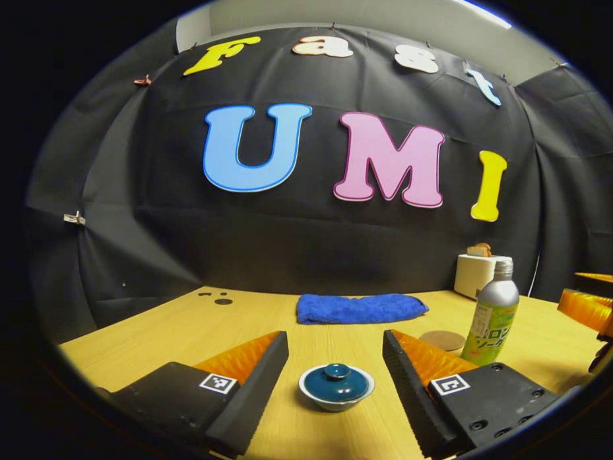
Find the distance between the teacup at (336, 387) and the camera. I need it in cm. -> 14.4 cm
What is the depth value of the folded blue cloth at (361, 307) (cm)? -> 46.2 cm
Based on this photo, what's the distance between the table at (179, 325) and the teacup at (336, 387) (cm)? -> 35.7 cm
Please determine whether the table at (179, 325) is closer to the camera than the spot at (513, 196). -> Yes
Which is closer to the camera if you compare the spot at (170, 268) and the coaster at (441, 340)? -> The coaster at (441, 340)
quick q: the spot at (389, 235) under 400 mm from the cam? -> No
